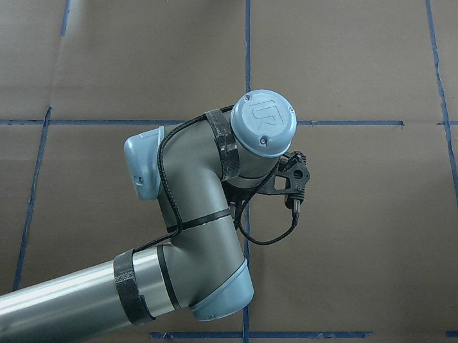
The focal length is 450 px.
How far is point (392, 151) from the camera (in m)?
0.884
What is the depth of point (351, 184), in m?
0.855
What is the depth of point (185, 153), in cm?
48.9
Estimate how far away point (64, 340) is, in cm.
46.8
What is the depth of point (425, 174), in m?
0.861
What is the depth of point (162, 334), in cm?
75.7
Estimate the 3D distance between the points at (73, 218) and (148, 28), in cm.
43.9
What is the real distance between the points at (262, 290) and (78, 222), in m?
0.359
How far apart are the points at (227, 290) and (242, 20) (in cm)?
68.5
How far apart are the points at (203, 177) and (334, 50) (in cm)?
59.0
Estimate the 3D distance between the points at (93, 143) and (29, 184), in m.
0.140
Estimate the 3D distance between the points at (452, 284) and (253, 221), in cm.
36.8
